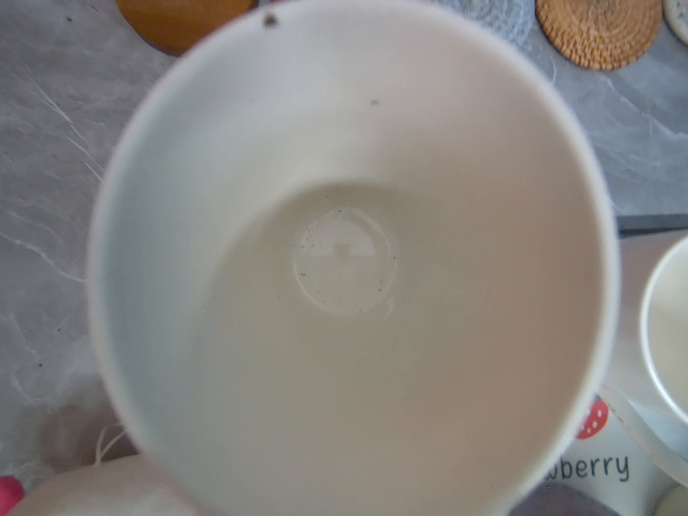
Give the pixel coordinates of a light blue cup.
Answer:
(345, 268)

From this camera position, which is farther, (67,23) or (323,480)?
(67,23)

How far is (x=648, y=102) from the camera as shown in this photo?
0.24 m

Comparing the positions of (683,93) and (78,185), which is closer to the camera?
(78,185)

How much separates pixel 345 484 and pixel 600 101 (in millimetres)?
320

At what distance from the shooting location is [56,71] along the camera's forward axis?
0.732ft

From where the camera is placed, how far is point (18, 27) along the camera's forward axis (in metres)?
0.22

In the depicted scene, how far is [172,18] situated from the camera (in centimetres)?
21.7

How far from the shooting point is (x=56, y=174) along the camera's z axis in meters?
0.22

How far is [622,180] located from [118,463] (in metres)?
0.40

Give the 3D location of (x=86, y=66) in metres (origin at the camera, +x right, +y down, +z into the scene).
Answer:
(-0.201, -0.141, 0.224)

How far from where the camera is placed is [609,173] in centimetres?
23.2

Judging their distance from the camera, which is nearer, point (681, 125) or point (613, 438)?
point (613, 438)

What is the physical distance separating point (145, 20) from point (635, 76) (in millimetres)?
395

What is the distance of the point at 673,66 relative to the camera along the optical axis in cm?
24.0

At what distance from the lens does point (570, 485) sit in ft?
0.70

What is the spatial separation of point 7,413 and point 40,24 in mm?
276

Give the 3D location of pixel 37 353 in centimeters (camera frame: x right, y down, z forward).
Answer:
(-22.2, 6.5, 21.0)
